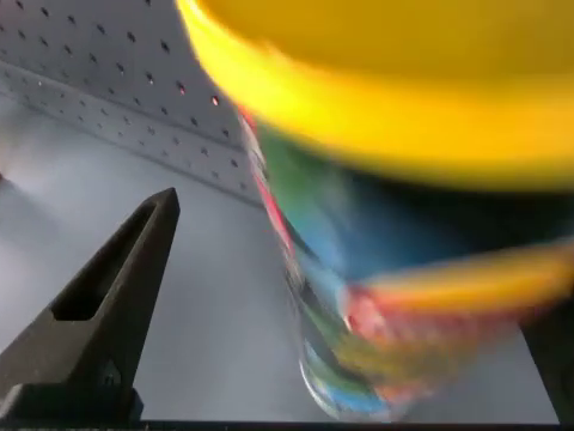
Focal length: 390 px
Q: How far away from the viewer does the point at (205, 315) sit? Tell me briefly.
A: Roughly 26.2 centimeters.
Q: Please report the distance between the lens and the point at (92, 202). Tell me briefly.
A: It's about 33.5 centimeters away.
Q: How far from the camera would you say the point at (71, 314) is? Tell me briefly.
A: 8.0 centimeters.
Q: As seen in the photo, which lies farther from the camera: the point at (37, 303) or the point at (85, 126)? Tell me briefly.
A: the point at (85, 126)
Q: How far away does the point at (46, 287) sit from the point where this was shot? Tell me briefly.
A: Somewhere near 29.3 centimeters.
